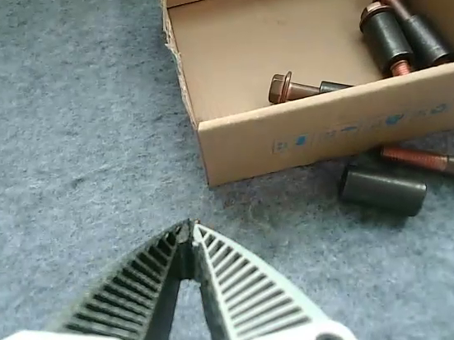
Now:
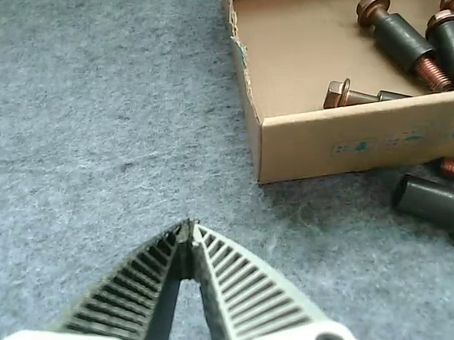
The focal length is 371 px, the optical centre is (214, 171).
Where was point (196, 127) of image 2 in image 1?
[145, 136]
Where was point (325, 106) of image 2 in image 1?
[269, 102]
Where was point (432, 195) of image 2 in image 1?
[372, 182]
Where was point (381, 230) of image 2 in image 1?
[328, 221]
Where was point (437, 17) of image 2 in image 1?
[369, 9]
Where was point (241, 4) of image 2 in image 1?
[180, 11]
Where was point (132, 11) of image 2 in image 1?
[75, 26]
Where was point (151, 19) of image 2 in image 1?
[95, 32]
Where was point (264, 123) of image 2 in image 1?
[199, 128]
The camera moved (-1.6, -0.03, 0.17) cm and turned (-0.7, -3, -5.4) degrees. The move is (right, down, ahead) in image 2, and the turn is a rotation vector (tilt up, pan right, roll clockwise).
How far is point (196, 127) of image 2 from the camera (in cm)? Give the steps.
Match in image 1: (145, 136)
Lens distortion: small
Without the rotation = (145, 136) rotated by (0.7, 3, 5.4) degrees = (169, 126)
Shift in x = 169 − 196 = -27 px
Pixels from centre = 169 − 214 = -45 px
Depth = (focal length × move right − pixels from centre × move ahead) / shift = (371 × (-1.6) − (-45) × 0.17) / (-27) = (-593.6 − (-7.65)) / (-27) = -585.95 / (-27) = 21.7 cm
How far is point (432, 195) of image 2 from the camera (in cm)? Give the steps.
Match in image 1: (372, 182)
Lens distortion: small
Without the rotation = (372, 182) rotated by (0.7, 3, 5.4) degrees = (394, 194)
Shift in x = 394 − 432 = -38 px
Pixels from centre = 394 − 214 = 180 px
Depth = (focal length × move right − pixels from centre × move ahead) / shift = (371 × (-1.6) − 180 × 0.17) / (-38) = (-593.6 − 30.6) / (-38) = -624.2 / (-38) = 16.4 cm
